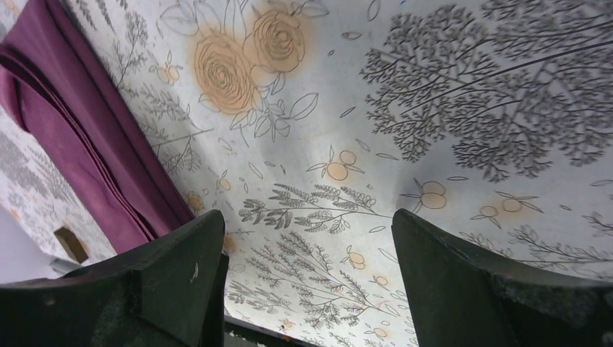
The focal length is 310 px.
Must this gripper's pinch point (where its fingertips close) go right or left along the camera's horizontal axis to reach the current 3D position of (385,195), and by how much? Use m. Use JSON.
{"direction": "right", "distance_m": 0.038}

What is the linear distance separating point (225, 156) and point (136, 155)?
0.09 meters

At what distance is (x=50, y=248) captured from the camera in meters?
0.62

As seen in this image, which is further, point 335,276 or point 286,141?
point 335,276

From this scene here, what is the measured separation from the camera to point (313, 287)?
8.94 inches

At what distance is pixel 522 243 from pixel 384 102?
8.4 centimetres

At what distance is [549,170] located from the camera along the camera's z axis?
4.42 inches

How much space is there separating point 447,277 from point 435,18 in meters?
0.08

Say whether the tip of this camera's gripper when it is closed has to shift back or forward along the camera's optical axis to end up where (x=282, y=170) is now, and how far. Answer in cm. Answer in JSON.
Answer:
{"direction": "forward", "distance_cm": 3.0}

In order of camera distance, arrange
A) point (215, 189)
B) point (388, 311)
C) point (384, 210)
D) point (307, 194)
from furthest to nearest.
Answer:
point (215, 189) → point (388, 311) → point (307, 194) → point (384, 210)

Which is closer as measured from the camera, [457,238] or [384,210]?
[457,238]

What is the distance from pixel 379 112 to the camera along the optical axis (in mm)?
132

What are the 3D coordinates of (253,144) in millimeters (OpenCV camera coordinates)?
(-32, -18, 180)

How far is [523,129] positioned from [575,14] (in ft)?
0.12

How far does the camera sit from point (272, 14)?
132 mm

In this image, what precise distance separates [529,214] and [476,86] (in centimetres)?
5.7

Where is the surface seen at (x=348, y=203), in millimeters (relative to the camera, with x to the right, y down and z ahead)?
(21, 14, 168)

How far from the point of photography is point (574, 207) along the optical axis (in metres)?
0.11

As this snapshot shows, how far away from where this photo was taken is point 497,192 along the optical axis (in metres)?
0.13

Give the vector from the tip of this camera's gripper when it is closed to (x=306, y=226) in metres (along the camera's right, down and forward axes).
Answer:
(-0.001, 0.013, 0.046)

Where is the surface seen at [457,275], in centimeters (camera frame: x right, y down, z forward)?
(4.0, 2.7, 8.5)

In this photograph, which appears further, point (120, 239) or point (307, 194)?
point (120, 239)

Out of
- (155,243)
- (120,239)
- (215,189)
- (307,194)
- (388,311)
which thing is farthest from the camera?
(120,239)

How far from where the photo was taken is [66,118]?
0.825 feet

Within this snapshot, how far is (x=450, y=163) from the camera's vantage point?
0.13 metres

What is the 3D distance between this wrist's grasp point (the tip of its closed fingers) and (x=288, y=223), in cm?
5.6

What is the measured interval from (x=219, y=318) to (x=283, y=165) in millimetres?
138
